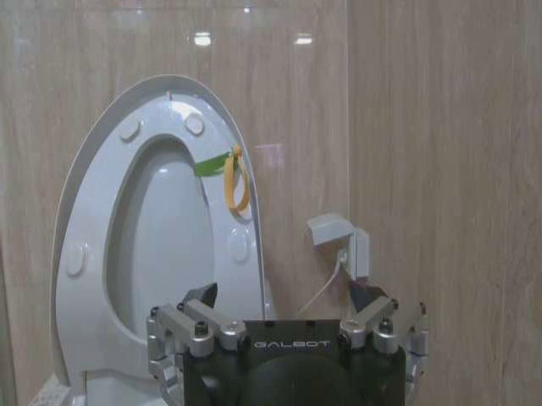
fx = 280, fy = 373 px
The estimated depth of pixel (493, 133) from the camera is 13.3in.
The depth of pixel (190, 178) is 22.6in.
Relative to the camera, pixel (24, 255) sits at a depth of 30.5in.
A straight line from pixel (257, 256) to pixel (190, 178) would be 8.0in long.
